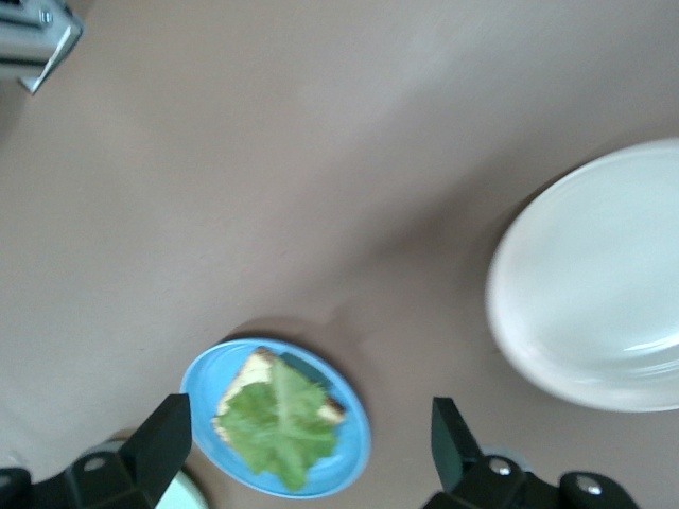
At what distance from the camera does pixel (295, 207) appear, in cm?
Roughly 34.5cm.

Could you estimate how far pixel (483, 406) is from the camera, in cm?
Looks like 36.8cm.

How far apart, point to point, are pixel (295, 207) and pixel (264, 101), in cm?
Around 8.7cm.

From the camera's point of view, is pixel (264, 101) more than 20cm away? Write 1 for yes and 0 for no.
1

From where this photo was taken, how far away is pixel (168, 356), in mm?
It's roughly 444mm from the lens.

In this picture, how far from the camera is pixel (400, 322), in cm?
35.9cm from the camera.

